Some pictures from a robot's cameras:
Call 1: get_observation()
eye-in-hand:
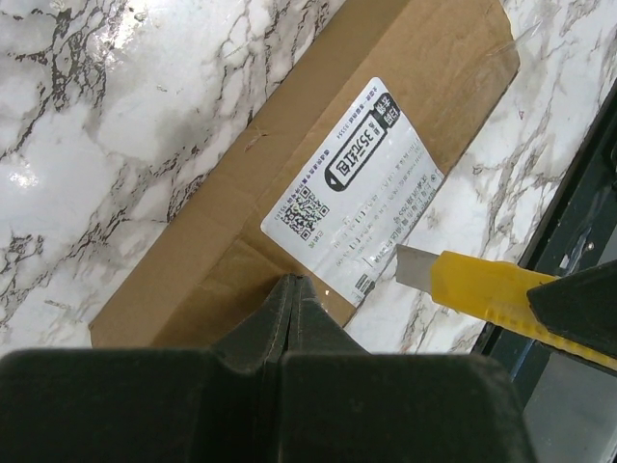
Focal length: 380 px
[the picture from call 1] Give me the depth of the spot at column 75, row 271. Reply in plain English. Roughly 17.1 cm.
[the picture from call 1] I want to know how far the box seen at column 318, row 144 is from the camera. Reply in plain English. Looks like 14.0 cm.
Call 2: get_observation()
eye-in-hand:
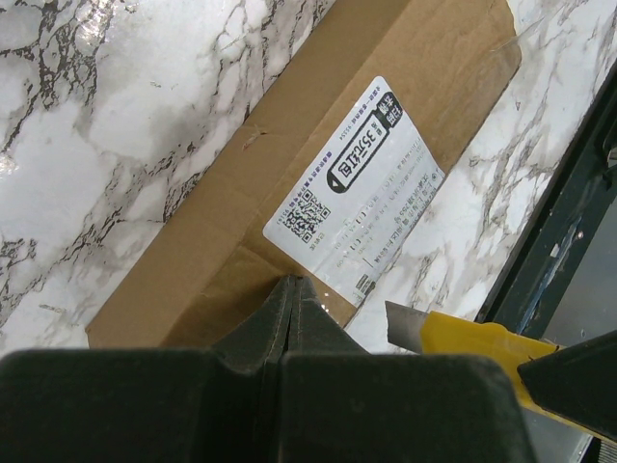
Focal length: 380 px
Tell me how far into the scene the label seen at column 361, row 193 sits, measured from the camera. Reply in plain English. Around 15.4 cm.
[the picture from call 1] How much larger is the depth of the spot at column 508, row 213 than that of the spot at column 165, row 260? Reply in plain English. Roughly 18.6 cm farther from the camera.
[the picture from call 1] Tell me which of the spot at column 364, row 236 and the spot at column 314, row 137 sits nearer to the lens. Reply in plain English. That's the spot at column 314, row 137.
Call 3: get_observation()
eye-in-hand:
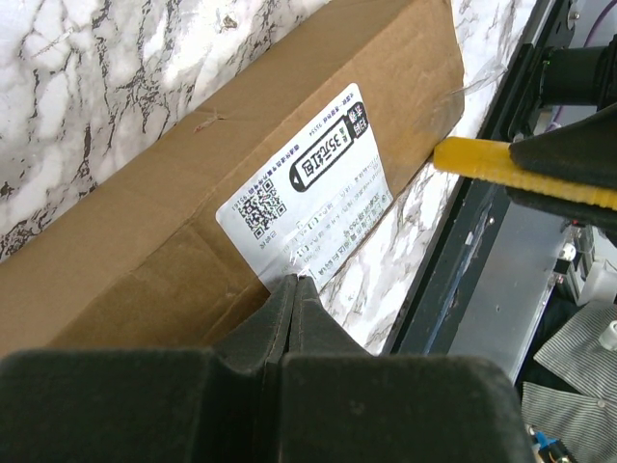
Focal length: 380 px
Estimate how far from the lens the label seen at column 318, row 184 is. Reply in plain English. The depth is 14.2 cm.
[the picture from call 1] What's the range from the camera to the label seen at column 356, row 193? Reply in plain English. Depth: 15.4 cm.
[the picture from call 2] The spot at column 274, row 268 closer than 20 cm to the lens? yes
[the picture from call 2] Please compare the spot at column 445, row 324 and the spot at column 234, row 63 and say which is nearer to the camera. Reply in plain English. The spot at column 445, row 324.
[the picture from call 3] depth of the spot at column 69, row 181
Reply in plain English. The depth is 14.9 cm.
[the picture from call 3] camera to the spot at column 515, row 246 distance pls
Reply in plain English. It's 57.1 cm away.
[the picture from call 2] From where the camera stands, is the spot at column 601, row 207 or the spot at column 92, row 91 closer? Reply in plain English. The spot at column 92, row 91 sits closer.
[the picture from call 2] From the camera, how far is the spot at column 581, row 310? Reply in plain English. I'd say 52.5 cm.
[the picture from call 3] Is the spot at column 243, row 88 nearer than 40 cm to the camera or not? yes
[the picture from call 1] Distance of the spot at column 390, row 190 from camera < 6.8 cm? no
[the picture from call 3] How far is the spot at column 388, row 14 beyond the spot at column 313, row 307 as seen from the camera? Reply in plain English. The gap is 4.7 cm.
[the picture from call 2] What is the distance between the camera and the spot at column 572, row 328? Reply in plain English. 52.6 cm, roughly.
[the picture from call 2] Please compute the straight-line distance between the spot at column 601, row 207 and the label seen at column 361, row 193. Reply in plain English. About 46.6 cm apart.
